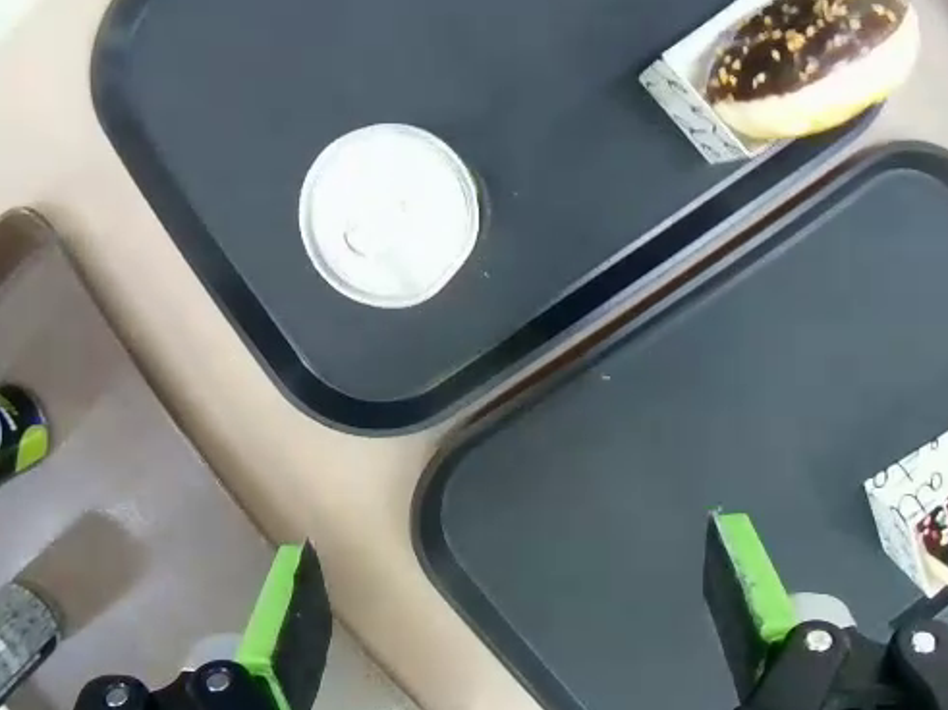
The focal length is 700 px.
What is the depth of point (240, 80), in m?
0.30
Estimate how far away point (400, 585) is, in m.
0.34
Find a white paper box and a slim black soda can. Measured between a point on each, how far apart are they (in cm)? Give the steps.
White paper box: pixel (815, 49), depth ≈ 20.6 cm
Slim black soda can: pixel (392, 213), depth ≈ 19.4 cm
Difference in the image plane ≈ 15.1 cm
Depth difference = 20.6 - 19.4 = 1.2 cm
Straight-line distance = sqrt(difference in the image plane^2 + depth difference^2) = sqrt(15.1^2 + 1.2^2) = 15.1 cm
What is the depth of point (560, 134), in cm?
29.8
